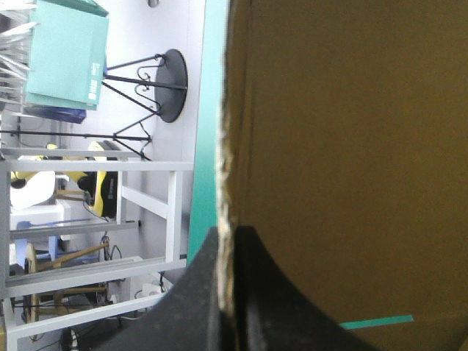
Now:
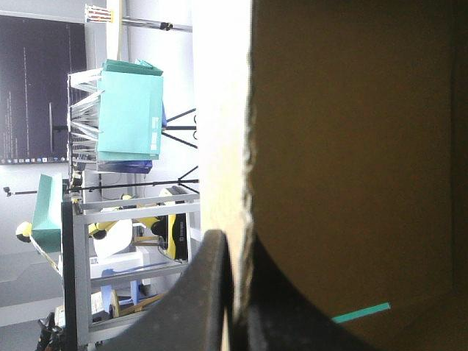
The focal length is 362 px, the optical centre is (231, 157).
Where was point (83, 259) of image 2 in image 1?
[3, 211]
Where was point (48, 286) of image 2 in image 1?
out of view
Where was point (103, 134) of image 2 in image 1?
[34, 73]
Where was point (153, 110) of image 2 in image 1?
[94, 55]
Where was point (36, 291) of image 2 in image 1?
out of view
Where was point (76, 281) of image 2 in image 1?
out of view
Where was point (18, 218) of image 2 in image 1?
out of view
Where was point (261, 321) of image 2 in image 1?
on the gripper
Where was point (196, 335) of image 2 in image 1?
on the gripper
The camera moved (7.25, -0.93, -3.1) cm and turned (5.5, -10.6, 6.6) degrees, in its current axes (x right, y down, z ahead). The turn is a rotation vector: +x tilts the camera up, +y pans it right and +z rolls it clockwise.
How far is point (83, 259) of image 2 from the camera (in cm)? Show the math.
Match in image 1: (3, 211)
Lens distortion: small
Without the rotation = (3, 211) rotated by (-5.5, 10.6, -6.6) degrees = (93, 261)
Shift in x = 93 - 83 = 10 px
Pixels from centre = 93 - 231 = -138 px
Depth = (focal length · move right - pixels from centre · move ahead) / shift = (362 · 7.25 - (-138) · (-3.1)) / 10 = (2624.5 - 427.8) / 10 = 2196.7 / 10 = 219.7 cm
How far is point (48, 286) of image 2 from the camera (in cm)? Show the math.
Match in image 1: out of view, so can't triangulate
Depth ≈ 489.3 cm
